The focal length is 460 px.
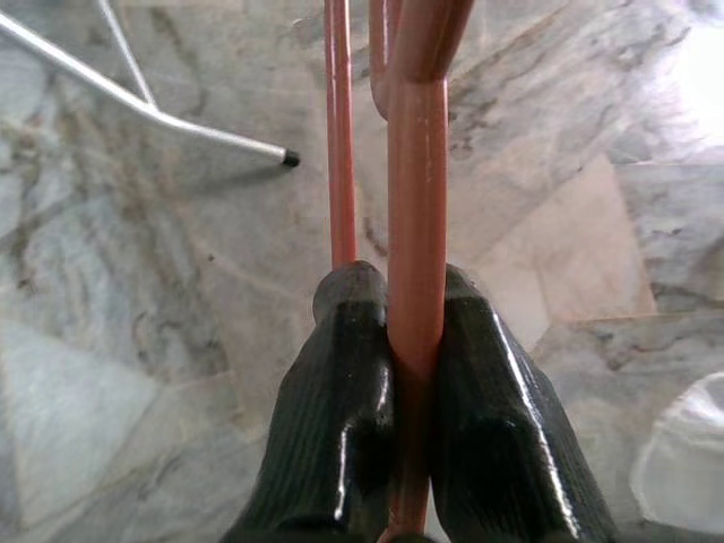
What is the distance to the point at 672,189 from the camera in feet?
3.04

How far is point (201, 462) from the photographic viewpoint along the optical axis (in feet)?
2.22

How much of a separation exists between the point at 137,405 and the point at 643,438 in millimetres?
806

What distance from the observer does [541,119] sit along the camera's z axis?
0.95 meters

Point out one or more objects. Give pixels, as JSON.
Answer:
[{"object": "hanger", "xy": [416, 171]}]

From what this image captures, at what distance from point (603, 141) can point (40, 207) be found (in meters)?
1.08

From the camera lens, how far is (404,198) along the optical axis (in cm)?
6.4

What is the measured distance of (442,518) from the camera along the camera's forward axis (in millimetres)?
65

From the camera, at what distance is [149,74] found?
89.2cm

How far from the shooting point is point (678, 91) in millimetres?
1016

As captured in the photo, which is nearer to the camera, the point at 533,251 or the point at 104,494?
the point at 104,494

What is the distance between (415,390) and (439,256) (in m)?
0.02

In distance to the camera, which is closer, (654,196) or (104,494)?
(104,494)

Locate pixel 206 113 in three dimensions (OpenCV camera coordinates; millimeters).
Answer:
(-297, -296, 874)

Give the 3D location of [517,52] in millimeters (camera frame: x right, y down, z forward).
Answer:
(342, -475, 1004)

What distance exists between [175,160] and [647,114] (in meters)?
0.98

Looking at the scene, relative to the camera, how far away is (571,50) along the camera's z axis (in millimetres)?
1024
